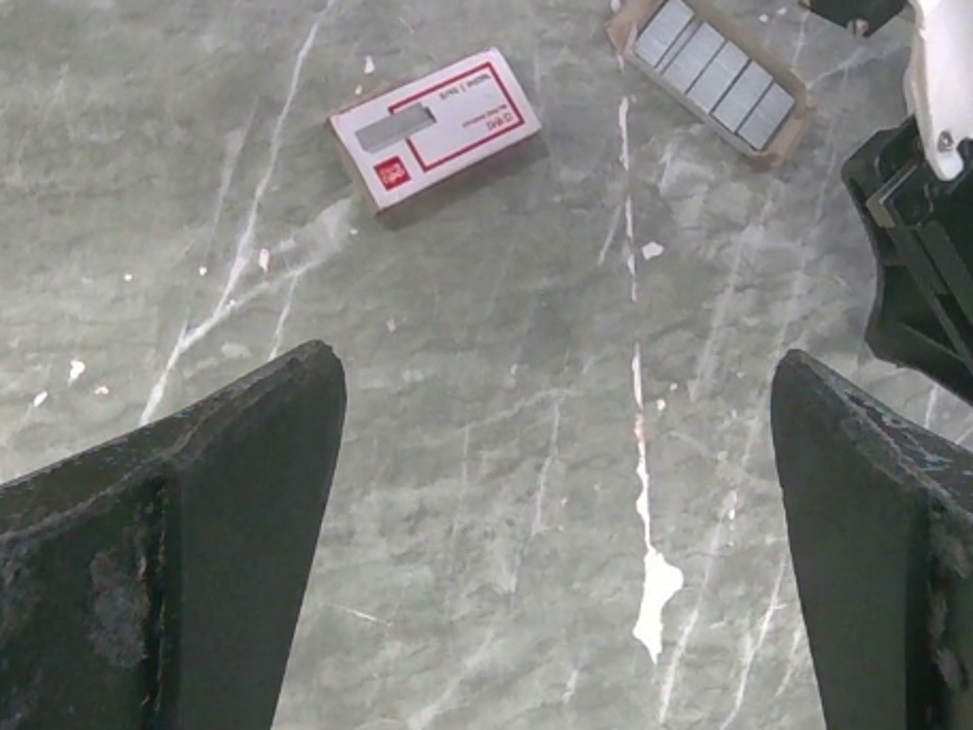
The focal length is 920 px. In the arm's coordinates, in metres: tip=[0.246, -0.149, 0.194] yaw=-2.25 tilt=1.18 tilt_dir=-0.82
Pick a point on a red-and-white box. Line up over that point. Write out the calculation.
Red-and-white box: pixel (426, 128)
Spot straight below the gripper: (392, 437)
Offset right in the image ≈ 0.002 m
Offset up in the image ≈ 0.107 m
Image right, in the arm's axes = (cos(yaw), sin(yaw)) = (cos(-2.25), sin(-2.25)) = (-0.628, -0.778)
Image up, in the arm's axes = (-sin(yaw), cos(yaw)) = (0.778, -0.628)
Move = offset right · image right + offset up · image up = 0.002 · (-0.628, -0.778) + 0.107 · (0.778, -0.628) = (0.082, -0.069) m
Target = tip + move = (0.246, -0.149) + (0.082, -0.069) = (0.328, -0.218) m
Length of the move = √(0.082² + (-0.069)²) = 0.107 m
Lined up before moving (within 0.02 m)? 0.107 ≥ 0.02, so no
